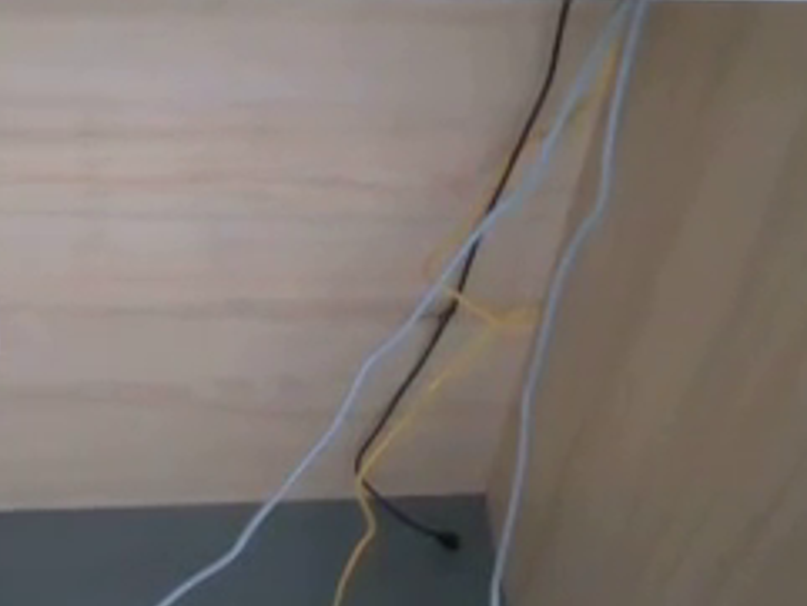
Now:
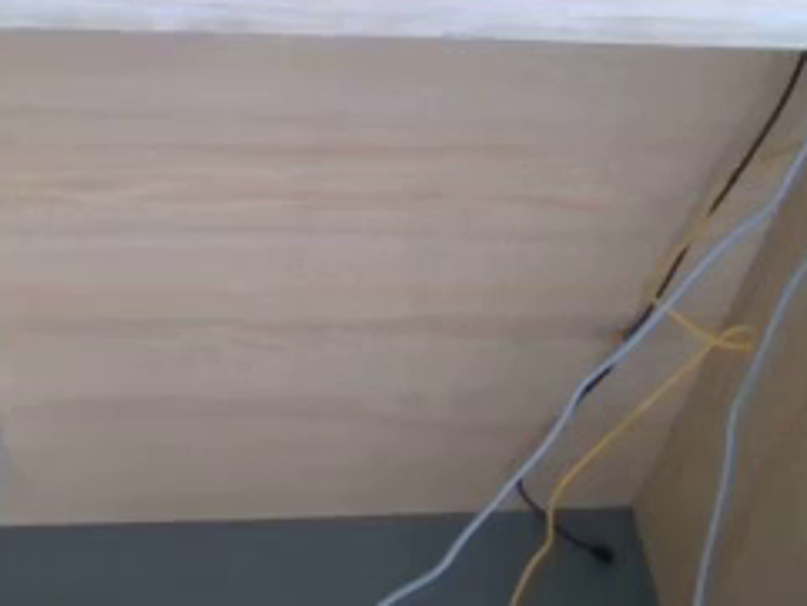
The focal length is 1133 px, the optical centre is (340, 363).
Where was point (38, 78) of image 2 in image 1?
out of view
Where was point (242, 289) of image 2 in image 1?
[37, 274]
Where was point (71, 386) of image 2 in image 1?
out of view
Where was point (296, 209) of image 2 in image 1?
[73, 192]
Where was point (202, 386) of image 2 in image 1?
[18, 372]
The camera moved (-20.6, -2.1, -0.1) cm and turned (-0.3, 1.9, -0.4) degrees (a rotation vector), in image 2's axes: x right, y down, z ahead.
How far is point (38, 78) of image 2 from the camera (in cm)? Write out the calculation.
Match in image 1: out of view, so can't triangulate
Depth by eye: about 77.9 cm
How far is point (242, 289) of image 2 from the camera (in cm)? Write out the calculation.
Match in image 1: (37, 274)
Lens distortion: small
With the camera's turn undone = (37, 274) rotated by (0.3, -1.9, 0.4) degrees = (-3, 265)
Shift in x = -3 - 242 = -245 px
Pixels from centre = -3 - 340 = -343 px
Depth = (focal length * move right - pixels from centre * move ahead) / shift = (1133 * (-20.6) - (-343) * (-0.1)) / (-245) = (-23339.8 - 34.3) / (-245) = -23374.1 / (-245) = 95.4 cm
